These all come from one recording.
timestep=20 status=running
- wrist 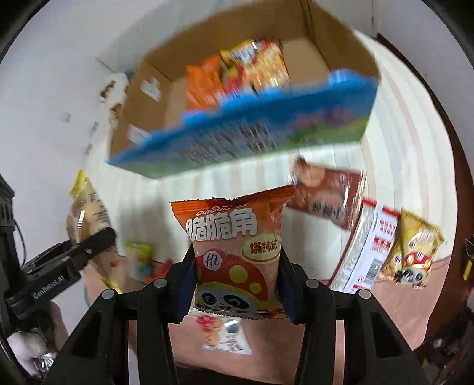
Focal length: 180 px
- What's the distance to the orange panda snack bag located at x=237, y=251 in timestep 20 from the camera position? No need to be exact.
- It's 89 millimeters away.
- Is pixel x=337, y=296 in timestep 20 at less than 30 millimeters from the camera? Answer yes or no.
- No
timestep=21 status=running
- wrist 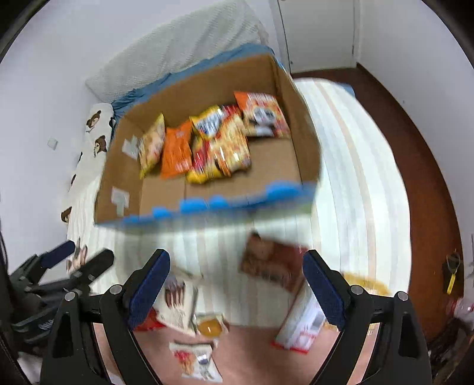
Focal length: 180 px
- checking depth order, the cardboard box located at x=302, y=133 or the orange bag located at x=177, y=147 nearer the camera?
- It looks like the cardboard box is nearer.
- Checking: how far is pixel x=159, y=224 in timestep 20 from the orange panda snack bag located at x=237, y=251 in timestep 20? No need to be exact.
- Close to 240 millimeters.
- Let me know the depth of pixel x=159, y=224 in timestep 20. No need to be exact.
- Close to 285 millimeters.
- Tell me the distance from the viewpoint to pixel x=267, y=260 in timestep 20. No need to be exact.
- Close to 86 millimeters.
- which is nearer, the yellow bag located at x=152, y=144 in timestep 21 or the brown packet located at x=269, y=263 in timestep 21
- Closer: the brown packet
